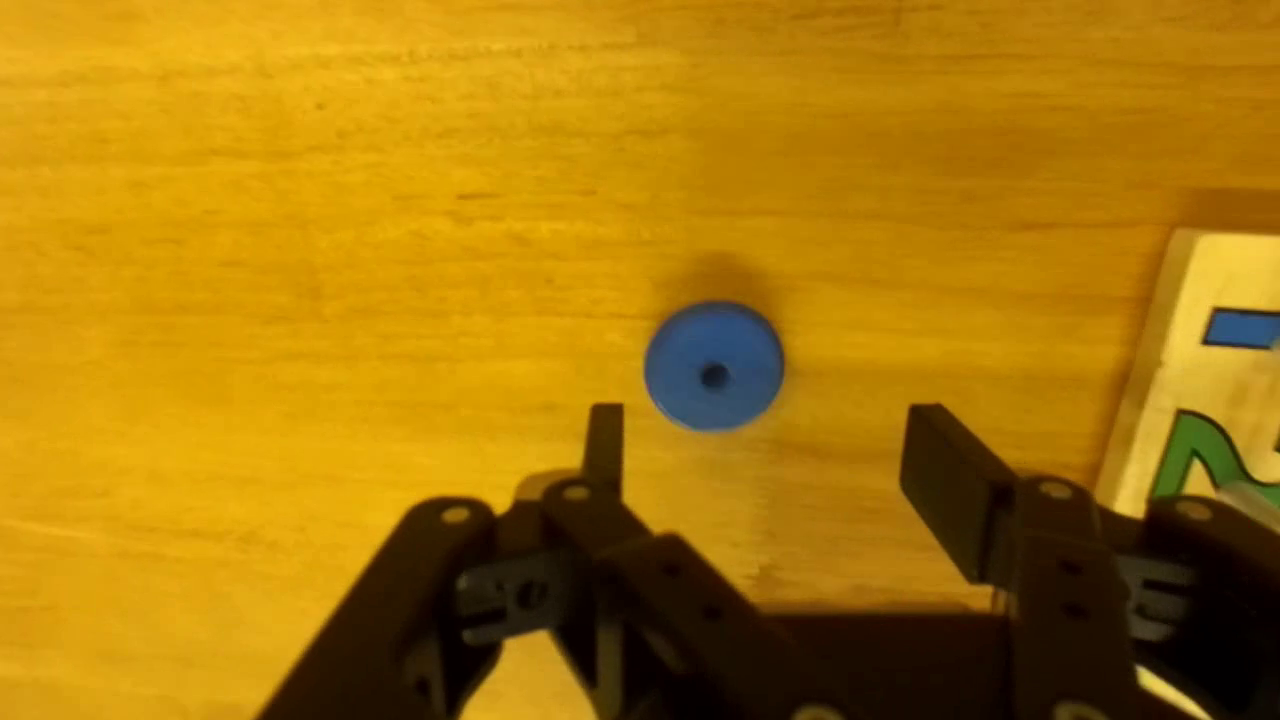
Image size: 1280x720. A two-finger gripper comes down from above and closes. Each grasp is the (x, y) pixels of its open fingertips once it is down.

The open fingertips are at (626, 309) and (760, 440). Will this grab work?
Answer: Yes

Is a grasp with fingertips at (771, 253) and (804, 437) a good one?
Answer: No

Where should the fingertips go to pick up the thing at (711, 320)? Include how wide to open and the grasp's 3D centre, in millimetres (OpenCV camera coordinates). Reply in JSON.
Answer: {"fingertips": [[609, 346], [823, 373]], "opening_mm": 60, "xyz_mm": [20, -1, 207]}

